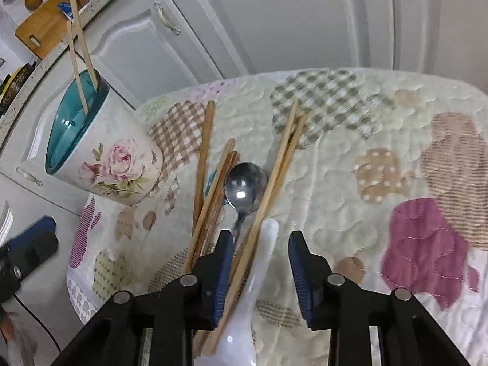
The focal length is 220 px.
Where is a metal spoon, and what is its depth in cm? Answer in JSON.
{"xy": [246, 181], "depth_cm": 18.0}
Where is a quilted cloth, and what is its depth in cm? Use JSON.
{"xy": [406, 184], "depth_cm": 14.7}
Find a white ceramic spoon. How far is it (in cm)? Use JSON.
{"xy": [234, 362], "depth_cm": 12.7}
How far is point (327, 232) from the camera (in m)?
0.157
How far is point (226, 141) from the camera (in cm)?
23.4
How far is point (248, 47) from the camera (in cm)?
46.0
